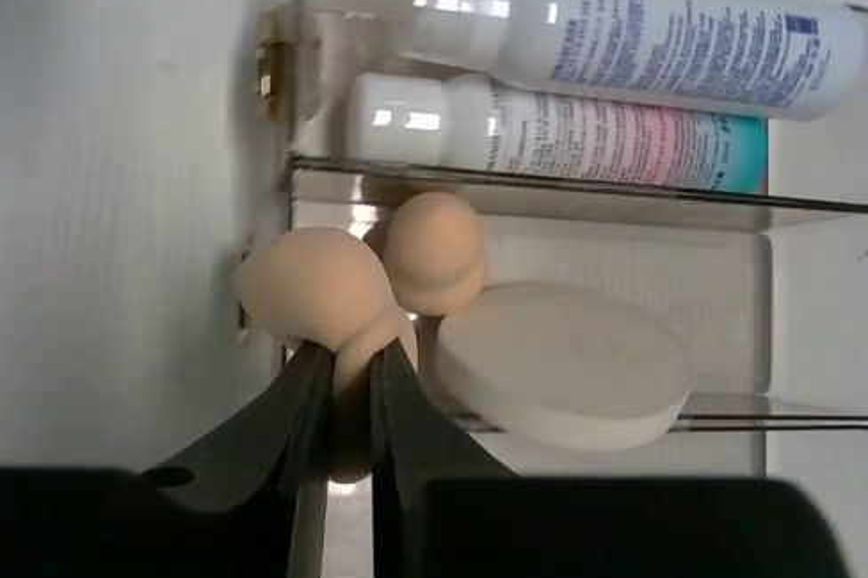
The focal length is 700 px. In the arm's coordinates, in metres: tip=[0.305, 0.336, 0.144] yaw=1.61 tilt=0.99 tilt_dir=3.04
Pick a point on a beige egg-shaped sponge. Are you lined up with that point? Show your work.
Beige egg-shaped sponge: at (322, 290)
Spot straight below the gripper: (355, 351)
Offset right in the picture ≈ -0.010 m
Offset up in the picture ≈ 0.012 m
Picture right, in the arm's axes = (cos(yaw), sin(yaw)) = (cos(1.61), sin(1.61)) = (-0.039, 0.999)
Picture up, in the arm's axes = (-sin(yaw), cos(yaw)) = (-0.999, -0.039)
Move = offset right * picture right + offset up * picture up = -0.010 * (-0.039, 0.999) + 0.012 * (-0.999, -0.039) = (-0.012, -0.010) m
Goal = tip + move = (0.305, 0.336) + (-0.012, -0.010) = (0.293, 0.326) m
Length of the move = sqrt((-0.012)^2 + (-0.010)^2) = 0.016 m
Lined up (within 0.02 m)? 0.016 < 0.02, so yes
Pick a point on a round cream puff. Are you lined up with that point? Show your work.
Round cream puff: at (562, 363)
Spot straight below the gripper: (355, 351)
Offset right in the picture ≈ 0.083 m
Offset up in the picture ≈ -0.005 m
Picture right, in the arm's axes = (cos(yaw), sin(yaw)) = (cos(1.61), sin(1.61)) = (-0.039, 0.999)
Picture up, in the arm's axes = (-sin(yaw), cos(yaw)) = (-0.999, -0.039)
Move = offset right * picture right + offset up * picture up = 0.083 * (-0.039, 0.999) + (-0.005) * (-0.999, -0.039) = (0.002, 0.083) m
Goal = tip + move = (0.305, 0.336) + (0.002, 0.083) = (0.307, 0.419) m
Length of the move = sqrt(0.002^2 + 0.083^2) = 0.083 m
Lined up (within 0.02 m)? 0.083 >= 0.02, so no
